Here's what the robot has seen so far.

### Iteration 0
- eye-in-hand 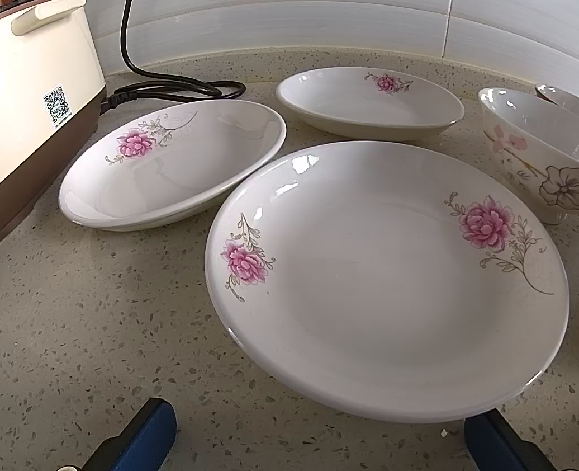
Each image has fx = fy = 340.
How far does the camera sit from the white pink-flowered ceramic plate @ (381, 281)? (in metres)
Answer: It's about 0.139 m away.

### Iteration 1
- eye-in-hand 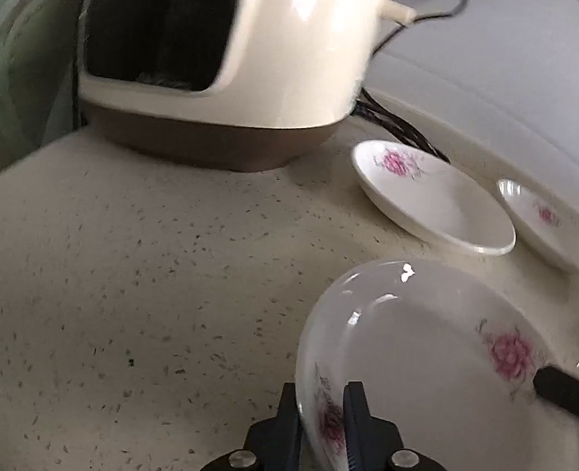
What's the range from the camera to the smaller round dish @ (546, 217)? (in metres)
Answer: I'd say 0.355 m.
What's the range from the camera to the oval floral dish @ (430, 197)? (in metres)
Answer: That's 0.298 m.
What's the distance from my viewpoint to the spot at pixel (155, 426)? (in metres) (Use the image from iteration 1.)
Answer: Somewhere near 0.100 m.
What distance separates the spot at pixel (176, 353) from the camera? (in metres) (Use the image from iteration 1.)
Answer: Estimated at 0.125 m.
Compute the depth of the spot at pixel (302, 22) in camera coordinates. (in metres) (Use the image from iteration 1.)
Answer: 0.173 m from the camera.
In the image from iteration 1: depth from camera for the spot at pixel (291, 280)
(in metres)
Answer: The camera is 0.172 m from the spot at pixel (291, 280).
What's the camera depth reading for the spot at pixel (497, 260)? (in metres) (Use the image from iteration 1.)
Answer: I'd say 0.249 m.
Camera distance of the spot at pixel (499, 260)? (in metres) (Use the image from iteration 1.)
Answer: Estimated at 0.249 m.
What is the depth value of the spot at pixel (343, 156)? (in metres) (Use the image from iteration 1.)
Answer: It's 0.314 m away.
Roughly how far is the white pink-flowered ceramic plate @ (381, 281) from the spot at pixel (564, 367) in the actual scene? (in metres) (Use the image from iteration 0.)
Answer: Around 0.092 m.
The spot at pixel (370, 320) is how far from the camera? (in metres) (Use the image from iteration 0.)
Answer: About 0.126 m.
